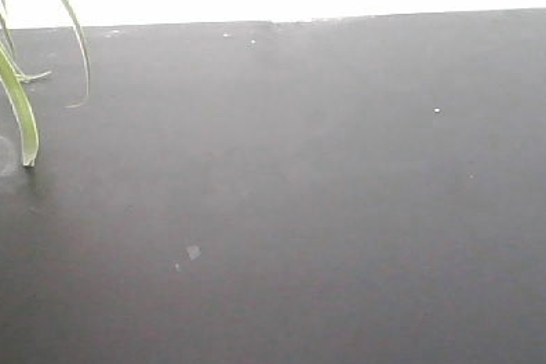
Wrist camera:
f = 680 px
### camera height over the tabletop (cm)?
Approximately 22.7 centimetres

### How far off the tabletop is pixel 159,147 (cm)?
Approximately 0.0 centimetres

